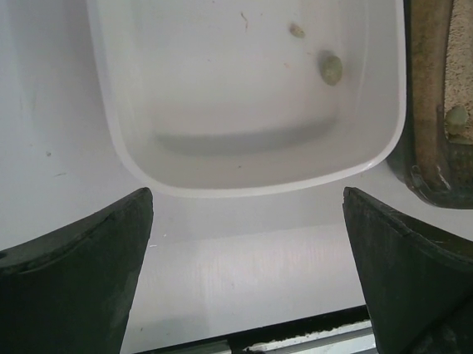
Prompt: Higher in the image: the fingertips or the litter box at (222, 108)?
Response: the litter box at (222, 108)

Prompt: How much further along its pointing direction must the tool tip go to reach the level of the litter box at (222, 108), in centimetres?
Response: 17.9

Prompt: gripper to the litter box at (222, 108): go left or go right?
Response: left

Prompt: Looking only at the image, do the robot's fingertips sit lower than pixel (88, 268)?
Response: no

